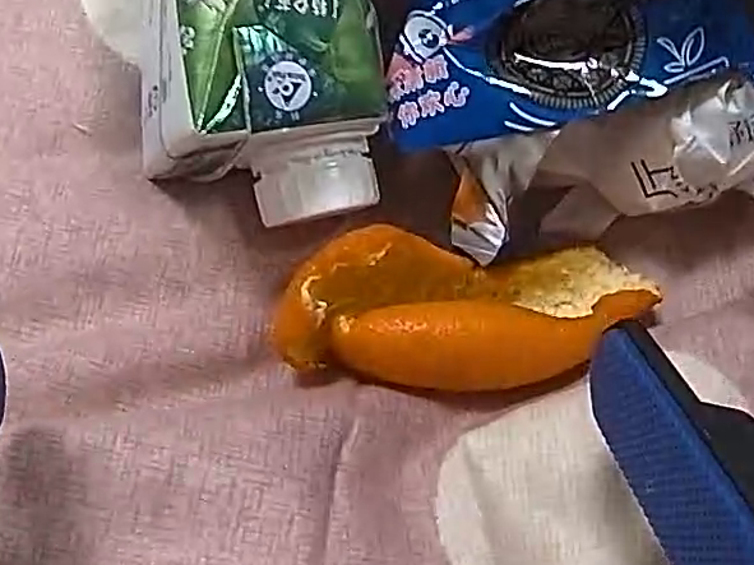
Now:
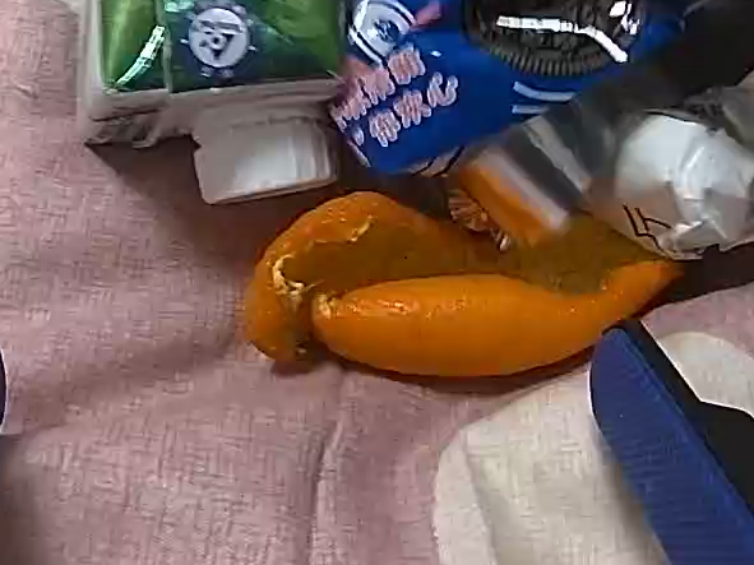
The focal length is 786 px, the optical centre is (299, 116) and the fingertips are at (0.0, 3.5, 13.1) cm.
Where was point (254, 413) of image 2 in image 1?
[281, 413]
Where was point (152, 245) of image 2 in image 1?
[192, 268]
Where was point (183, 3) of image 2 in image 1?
[257, 56]
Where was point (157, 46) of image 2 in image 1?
[238, 93]
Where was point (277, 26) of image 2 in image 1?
[333, 74]
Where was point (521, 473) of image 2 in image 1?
[514, 473]
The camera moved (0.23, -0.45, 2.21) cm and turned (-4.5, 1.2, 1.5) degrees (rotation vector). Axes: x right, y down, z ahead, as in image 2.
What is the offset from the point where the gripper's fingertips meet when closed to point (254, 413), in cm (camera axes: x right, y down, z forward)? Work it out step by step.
Same point in image 1: (281, 413)
Lens distortion: large, but it has little effect on this depth
Corrected for the turn = (281, 413) rotated by (4.5, -1.2, -1.5) degrees = (272, 345)
Parallax in y = 345 - 413 = -68 px
Pixels from centre = 345 - 116 = 229 px
Depth = (focal length × move down - pixels from centre × move ahead) / parallax = (786 × (-0.45) - 229 × 2.21) / (-68) = (-353.7 - 506.09) / (-68) = -859.79 / (-68) = 12.6 cm
Right of the camera ≈ -0.8 cm
Down from the camera ≈ 5.0 cm
Offset = (right, down, depth) - fingertips = (-0.8, 5.0, 12.6) - (0.0, 3.5, 13.1) = (-0.8, 1.5, -0.5) cm
Is that point where the fingertips would close? maybe
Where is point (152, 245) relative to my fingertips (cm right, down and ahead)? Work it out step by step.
Same point in image 1: (192, 268)
Lens distortion: small
Corrected for the turn = (192, 268) rotated by (4.5, -1.2, -1.5) degrees = (180, 208)
Parallax in y = 208 - 245 = -37 px
Pixels from centre = 208 - 116 = 92 px
Depth = (focal length × move down - pixels from centre × move ahead) / parallax = (786 × (-0.45) - 92 × 2.21) / (-37) = (-353.7 - 203.32) / (-37) = -557.02 / (-37) = 15.1 cm
Right of the camera = (x - centre x) × depth / focal length = (152 - 299) × 15.1 / 786 = -2.8 cm
Down from the camera = (y - centre y) × depth / focal length = (245 - 116) × 15.1 / 786 = 2.5 cm
Offset = (right, down, depth) - fingertips = (-2.8, 2.5, 15.1) - (0.0, 3.5, 13.1) = (-2.8, -1.0, 2.0) cm
Is that point where the fingertips would close? no
